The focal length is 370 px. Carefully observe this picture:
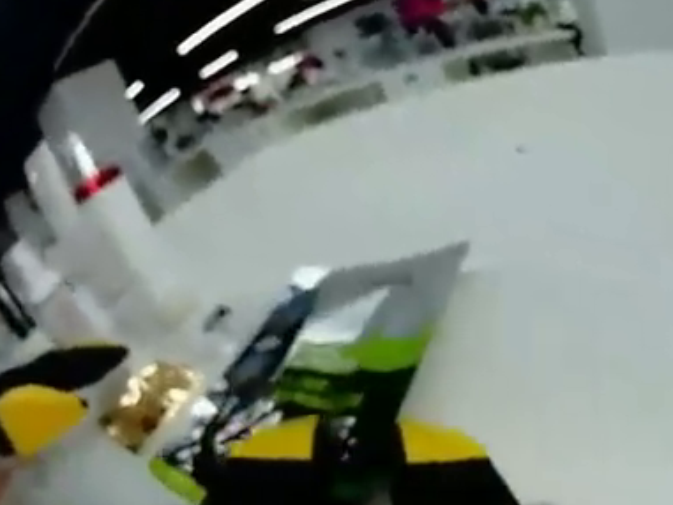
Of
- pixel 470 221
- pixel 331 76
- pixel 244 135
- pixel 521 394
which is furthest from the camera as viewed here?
pixel 331 76

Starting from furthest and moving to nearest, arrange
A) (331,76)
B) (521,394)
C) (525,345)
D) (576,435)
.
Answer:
(331,76) > (525,345) > (521,394) > (576,435)

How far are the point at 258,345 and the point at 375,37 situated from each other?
16.518 feet

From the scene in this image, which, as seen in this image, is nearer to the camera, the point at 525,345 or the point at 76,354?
the point at 525,345

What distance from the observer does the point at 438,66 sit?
1.927 m

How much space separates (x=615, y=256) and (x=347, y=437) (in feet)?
0.540

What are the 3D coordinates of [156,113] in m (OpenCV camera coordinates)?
(-2.484, -1.888, 4.466)

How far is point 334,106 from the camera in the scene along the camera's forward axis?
266.1cm

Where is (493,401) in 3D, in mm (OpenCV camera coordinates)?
(61, 58, 129)

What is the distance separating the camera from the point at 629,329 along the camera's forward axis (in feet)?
0.398

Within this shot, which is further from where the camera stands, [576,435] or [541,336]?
[541,336]

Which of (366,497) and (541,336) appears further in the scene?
(541,336)

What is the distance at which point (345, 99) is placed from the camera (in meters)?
2.612

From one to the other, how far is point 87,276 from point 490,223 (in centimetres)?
34.3

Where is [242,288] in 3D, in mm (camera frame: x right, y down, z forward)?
(-78, 30, 307)

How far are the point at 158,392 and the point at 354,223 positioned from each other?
0.212 metres

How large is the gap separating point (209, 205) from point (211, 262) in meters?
0.314

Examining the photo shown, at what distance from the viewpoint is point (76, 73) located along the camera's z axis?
318.9 centimetres

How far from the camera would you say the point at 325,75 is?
4872 mm

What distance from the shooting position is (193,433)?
6.73 inches

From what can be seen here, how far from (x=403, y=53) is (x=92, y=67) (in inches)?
152.78

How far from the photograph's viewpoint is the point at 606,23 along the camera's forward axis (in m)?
1.505

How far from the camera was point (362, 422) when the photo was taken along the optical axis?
0.126 m
